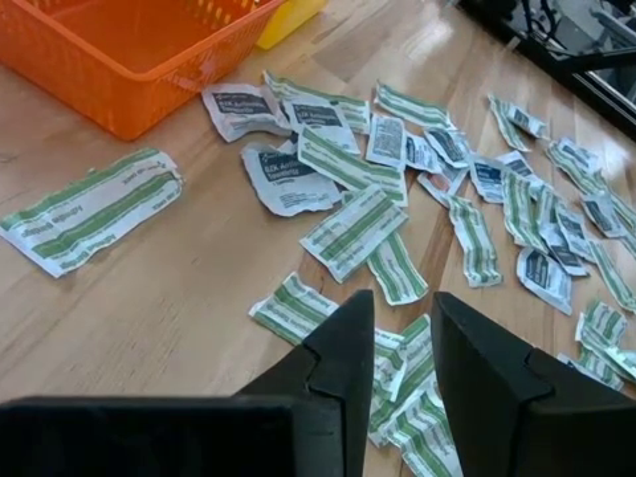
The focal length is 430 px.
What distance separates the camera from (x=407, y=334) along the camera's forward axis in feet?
0.805

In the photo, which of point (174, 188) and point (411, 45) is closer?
point (174, 188)

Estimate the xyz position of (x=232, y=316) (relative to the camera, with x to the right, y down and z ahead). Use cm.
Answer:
(-4.1, 3.8, 21.4)

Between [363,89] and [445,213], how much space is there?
13.9 cm

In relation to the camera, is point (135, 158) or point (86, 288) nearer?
point (86, 288)

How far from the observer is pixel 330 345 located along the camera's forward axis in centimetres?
7.5

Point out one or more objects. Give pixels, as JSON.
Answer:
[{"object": "orange basket", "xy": [122, 53]}]

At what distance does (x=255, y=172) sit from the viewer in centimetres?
27.1

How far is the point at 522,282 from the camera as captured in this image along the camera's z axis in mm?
317

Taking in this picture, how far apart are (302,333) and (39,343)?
110mm

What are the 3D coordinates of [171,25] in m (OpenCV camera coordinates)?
(-0.103, -0.151, 0.315)

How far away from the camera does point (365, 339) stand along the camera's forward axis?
8.0 cm

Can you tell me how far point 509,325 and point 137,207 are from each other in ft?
0.803

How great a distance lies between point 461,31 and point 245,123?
438 millimetres

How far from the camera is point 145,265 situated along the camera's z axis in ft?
0.696

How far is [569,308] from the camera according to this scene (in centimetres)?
32.2

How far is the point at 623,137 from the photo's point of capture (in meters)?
0.638

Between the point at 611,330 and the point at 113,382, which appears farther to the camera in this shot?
the point at 611,330
